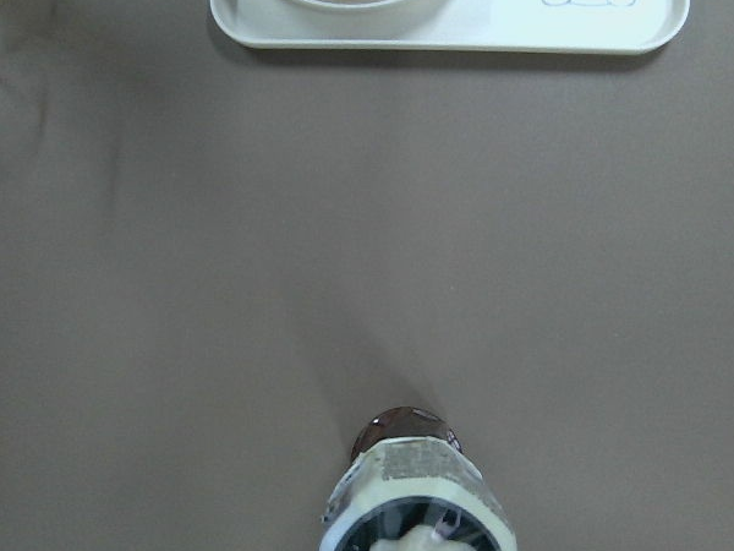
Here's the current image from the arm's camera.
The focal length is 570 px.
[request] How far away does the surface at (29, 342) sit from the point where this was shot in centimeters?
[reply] About 37.5 cm.
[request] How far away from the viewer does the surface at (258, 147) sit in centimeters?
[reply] I'd say 37.6 cm.
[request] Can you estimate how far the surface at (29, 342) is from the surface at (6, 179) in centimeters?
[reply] Somewhere around 11.3 cm.
